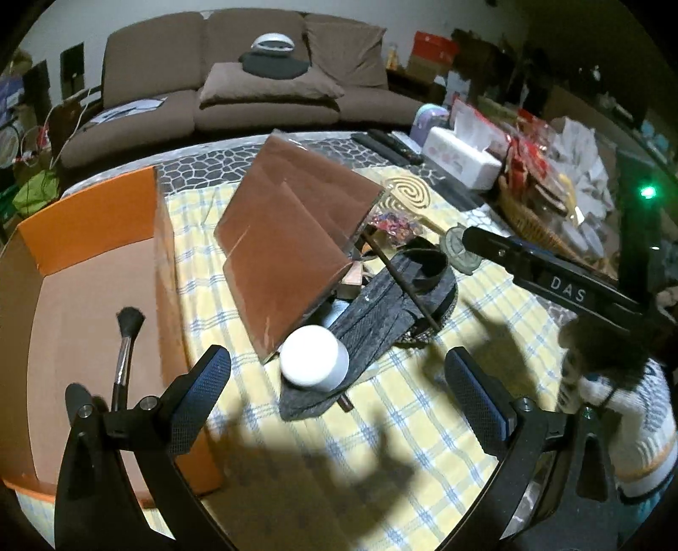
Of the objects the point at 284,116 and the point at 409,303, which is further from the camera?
the point at 284,116

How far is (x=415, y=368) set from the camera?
0.743ft

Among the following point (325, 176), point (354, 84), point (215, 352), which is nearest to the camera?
point (215, 352)

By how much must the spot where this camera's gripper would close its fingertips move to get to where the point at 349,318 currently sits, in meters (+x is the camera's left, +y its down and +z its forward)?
(-0.010, 0.000, 0.074)

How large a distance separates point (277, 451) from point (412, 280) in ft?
0.64

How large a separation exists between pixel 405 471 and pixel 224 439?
14.3 cm

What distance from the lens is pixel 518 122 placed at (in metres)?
0.39

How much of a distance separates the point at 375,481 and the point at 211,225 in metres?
0.33

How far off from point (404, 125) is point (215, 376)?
1.46 m

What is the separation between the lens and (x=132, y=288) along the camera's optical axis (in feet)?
0.71

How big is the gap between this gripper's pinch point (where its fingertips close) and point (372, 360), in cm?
7.1

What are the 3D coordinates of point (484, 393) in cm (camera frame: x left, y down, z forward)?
(-4.9, 4.0, 7.1)

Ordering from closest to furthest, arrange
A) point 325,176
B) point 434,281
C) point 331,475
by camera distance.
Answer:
point 331,475, point 325,176, point 434,281

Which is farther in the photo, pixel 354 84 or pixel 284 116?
pixel 354 84

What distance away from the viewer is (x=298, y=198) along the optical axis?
213 millimetres

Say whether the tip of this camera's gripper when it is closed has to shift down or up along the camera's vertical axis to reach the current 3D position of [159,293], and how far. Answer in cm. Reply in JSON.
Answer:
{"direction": "up", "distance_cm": 2.3}

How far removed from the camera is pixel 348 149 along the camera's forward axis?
53.8 cm

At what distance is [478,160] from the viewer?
1.460 feet

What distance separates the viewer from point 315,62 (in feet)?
3.80

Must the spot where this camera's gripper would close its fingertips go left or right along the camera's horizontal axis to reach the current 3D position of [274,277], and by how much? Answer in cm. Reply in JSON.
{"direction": "left", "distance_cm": 5.0}

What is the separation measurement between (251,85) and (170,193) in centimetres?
68.4

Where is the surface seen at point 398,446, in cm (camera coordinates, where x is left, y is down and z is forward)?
(-5.0, 14.1, 17.5)

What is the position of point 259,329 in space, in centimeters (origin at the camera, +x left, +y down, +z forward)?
(6.5, 4.7, 20.9)

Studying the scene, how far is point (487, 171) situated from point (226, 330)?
0.56 meters

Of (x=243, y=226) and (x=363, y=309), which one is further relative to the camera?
(x=243, y=226)

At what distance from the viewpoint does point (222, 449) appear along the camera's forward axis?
14.8cm

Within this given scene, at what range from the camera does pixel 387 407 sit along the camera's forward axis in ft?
0.65
